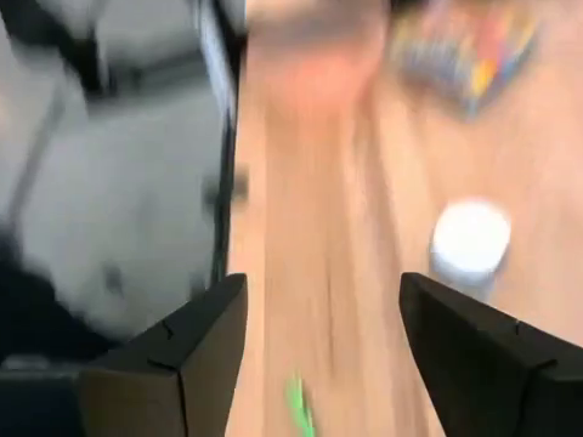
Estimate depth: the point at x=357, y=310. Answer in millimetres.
About 368 mm

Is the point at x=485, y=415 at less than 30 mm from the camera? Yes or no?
No

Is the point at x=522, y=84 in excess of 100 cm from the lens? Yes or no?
No

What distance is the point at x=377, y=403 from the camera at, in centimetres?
About 32.7 cm

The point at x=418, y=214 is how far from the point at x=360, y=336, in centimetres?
About 13.5 cm

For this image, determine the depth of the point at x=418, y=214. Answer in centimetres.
About 39.4 cm

